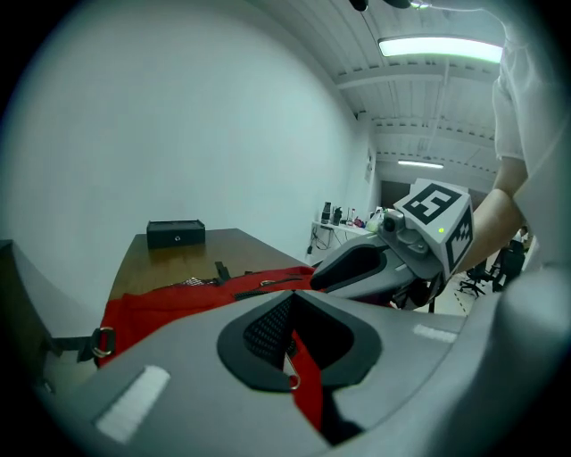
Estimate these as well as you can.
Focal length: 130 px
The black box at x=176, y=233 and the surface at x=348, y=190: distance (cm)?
Approximately 241.6 cm.

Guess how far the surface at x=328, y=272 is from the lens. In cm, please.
Close to 15.4 cm.

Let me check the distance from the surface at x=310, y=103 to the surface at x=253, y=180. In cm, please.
107.5 cm or so.

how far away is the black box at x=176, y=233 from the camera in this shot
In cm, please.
Approximately 45.5 cm.

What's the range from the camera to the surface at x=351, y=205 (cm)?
The surface at x=351, y=205 sits about 220.4 cm away.

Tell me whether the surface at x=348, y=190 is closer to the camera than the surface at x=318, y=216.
no

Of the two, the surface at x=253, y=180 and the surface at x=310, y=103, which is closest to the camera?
Looks like the surface at x=253, y=180.

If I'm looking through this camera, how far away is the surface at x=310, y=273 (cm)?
Maybe 37.3 cm.

